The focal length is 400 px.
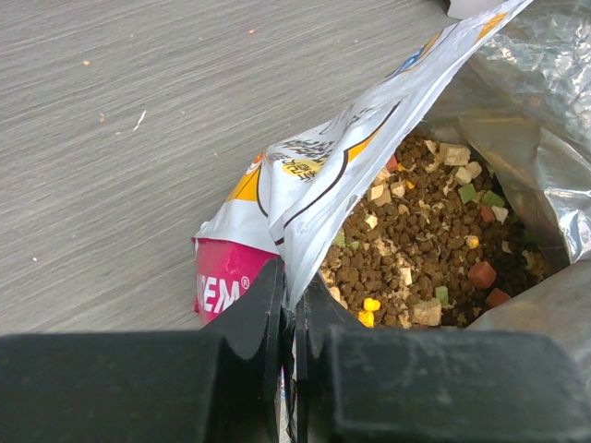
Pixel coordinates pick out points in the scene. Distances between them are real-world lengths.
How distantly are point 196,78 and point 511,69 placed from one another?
0.32 m

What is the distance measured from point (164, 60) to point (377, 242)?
0.944 feet

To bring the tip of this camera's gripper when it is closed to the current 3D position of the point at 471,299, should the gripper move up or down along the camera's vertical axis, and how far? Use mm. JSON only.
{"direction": "down", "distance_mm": 43}

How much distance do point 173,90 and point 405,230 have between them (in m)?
0.27

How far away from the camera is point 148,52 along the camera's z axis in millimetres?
409

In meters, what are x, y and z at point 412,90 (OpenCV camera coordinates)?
(0.035, -0.039, 0.120)

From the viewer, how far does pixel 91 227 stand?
1.187 feet

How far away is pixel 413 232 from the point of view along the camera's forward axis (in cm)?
31.2

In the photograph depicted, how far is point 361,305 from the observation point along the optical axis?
0.30 m

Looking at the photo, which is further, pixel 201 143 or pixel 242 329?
pixel 201 143

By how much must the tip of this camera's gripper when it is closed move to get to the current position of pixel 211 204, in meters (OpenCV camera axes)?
(-0.077, -0.035, 0.236)

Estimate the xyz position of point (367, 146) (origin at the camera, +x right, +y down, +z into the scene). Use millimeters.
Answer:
(21, -22, 117)

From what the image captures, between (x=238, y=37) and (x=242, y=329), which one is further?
(x=238, y=37)

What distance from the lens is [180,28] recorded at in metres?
0.42

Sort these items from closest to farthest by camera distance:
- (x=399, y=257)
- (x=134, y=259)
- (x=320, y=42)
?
(x=399, y=257) < (x=134, y=259) < (x=320, y=42)

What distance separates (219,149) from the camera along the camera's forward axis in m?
0.40

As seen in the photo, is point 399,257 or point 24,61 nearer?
point 399,257

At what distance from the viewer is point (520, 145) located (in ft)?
0.79

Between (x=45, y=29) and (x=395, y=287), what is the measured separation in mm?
418

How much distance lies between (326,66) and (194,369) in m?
0.45

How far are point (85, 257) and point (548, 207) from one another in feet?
1.19

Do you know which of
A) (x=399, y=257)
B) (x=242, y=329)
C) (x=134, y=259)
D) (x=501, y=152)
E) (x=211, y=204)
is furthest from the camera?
(x=211, y=204)

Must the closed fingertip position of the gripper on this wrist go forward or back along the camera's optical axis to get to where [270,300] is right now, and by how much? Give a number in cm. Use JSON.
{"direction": "back", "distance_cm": 4.7}

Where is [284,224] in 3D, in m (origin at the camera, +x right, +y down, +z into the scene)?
(-0.003, 0.001, 0.124)

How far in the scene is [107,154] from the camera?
0.38m

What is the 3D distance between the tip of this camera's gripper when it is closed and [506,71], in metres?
0.14

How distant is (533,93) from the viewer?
18.9 cm
